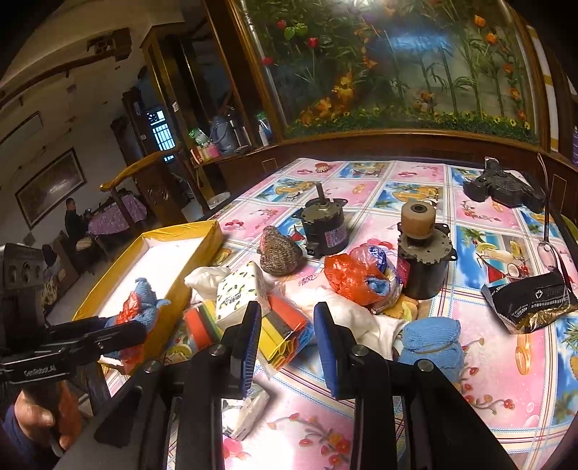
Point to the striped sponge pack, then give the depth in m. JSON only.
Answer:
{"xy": [282, 325], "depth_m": 0.177}

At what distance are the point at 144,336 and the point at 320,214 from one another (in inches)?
9.45

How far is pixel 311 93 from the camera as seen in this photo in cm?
119.3

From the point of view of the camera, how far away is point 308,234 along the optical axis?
294mm

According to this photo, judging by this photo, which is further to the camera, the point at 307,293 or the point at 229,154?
the point at 229,154

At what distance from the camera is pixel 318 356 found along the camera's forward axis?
188 mm

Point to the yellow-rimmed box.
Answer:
[202, 231]

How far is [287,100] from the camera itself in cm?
133.4

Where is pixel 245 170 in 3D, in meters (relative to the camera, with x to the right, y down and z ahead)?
(-0.315, -0.626, 1.661)

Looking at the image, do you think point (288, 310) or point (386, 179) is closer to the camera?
point (288, 310)

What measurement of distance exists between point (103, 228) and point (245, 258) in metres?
3.655

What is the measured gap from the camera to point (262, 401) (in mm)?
153

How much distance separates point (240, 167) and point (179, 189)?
2614 mm

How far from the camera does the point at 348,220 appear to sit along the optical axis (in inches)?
14.14

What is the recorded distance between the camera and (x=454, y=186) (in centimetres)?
35.4

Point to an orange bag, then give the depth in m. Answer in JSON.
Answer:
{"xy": [357, 274], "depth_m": 0.179}

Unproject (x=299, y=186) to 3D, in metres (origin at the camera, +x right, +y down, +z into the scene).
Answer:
(0.037, -0.166, 0.561)

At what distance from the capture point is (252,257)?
35.5 cm

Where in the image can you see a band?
(443,349)

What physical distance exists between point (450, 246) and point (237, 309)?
0.700ft
